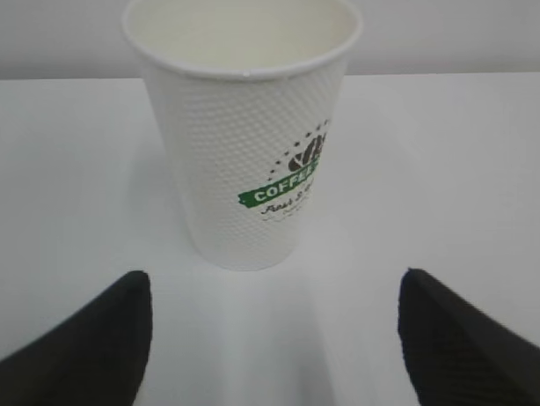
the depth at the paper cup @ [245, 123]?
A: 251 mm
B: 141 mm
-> B
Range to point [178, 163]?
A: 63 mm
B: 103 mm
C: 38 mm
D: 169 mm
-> D
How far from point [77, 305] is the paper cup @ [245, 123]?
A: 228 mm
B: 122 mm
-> B
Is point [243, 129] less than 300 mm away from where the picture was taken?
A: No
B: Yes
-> B
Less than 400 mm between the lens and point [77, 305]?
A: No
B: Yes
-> B
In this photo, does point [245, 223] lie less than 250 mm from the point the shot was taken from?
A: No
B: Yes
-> B
